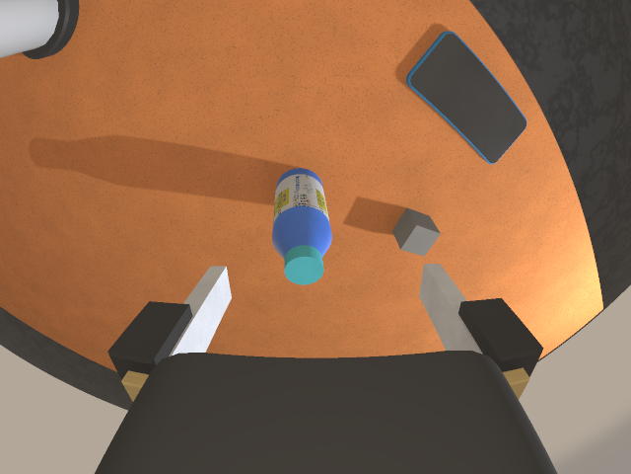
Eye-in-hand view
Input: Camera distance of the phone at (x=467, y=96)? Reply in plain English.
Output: The phone at (x=467, y=96) has a depth from the camera of 10.3 in.
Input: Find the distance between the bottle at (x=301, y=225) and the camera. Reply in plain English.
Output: Along the camera's viewing axis, the bottle at (x=301, y=225) is 9.4 in out.
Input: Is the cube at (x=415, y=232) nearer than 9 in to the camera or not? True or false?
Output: false
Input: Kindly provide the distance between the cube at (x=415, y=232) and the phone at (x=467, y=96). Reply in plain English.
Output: The distance separating the cube at (x=415, y=232) and the phone at (x=467, y=96) is roughly 6.4 in.
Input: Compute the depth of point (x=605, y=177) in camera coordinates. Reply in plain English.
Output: The camera's distance to point (x=605, y=177) comes out to 55.1 in.
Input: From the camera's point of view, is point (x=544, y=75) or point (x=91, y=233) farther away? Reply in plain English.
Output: From the camera's viewpoint, the farther of point (x=91, y=233) and point (x=544, y=75) is point (x=544, y=75).
